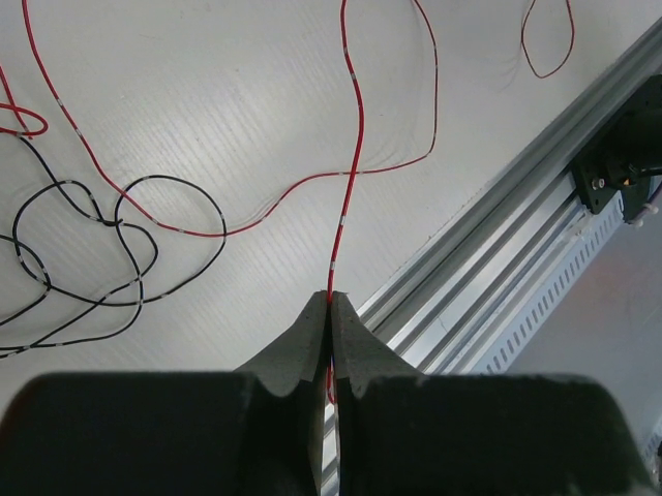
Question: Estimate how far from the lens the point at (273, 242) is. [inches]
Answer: 10.1 in.

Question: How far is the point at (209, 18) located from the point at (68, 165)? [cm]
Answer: 10.9 cm.

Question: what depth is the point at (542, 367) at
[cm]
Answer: 43.0 cm.

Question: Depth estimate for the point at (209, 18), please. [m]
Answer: 0.221 m.

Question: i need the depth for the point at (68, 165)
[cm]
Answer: 19.6 cm.

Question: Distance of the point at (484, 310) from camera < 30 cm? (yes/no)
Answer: No.

